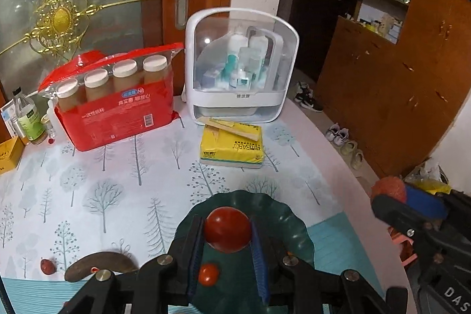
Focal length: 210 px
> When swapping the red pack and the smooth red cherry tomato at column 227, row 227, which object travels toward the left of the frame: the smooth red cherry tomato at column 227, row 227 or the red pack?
The smooth red cherry tomato
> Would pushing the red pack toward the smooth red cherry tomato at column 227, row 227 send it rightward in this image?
Yes
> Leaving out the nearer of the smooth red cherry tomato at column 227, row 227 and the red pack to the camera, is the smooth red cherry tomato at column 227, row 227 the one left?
No
